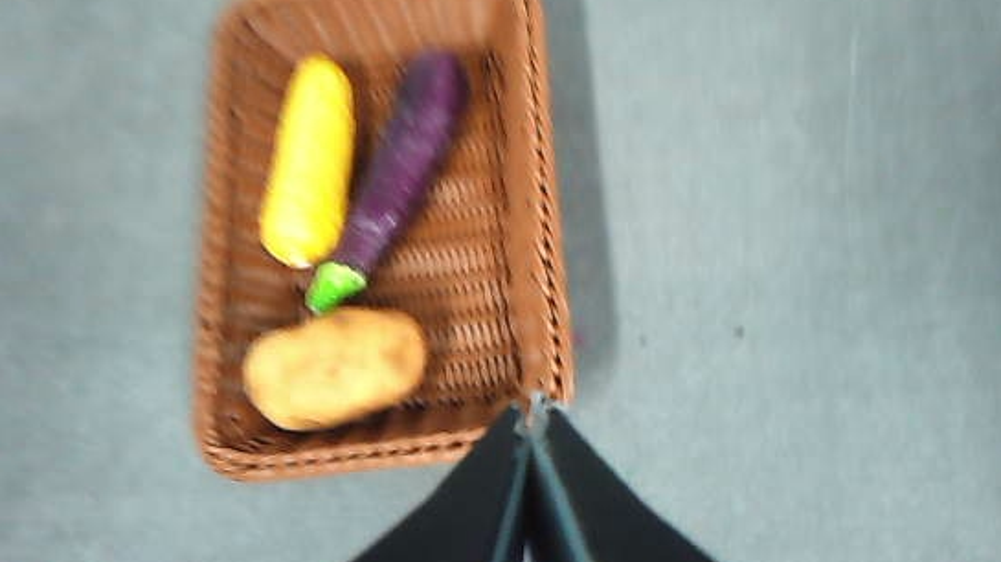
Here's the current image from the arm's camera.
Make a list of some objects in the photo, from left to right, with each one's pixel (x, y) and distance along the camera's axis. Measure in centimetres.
1. yellow corn: [305, 199]; 46.5 cm
2. brown potato: [344, 364]; 42.1 cm
3. purple eggplant: [432, 96]; 47.9 cm

